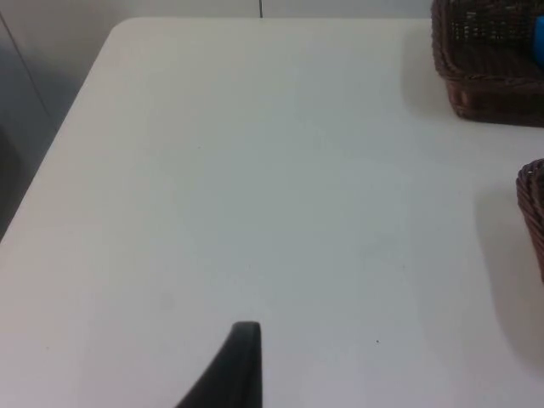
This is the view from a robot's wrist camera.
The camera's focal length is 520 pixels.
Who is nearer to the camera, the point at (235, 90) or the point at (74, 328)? The point at (74, 328)
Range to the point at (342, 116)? About 0.612 m
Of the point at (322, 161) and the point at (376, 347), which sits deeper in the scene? The point at (322, 161)
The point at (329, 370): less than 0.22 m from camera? No
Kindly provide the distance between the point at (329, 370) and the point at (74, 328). About 0.216 m
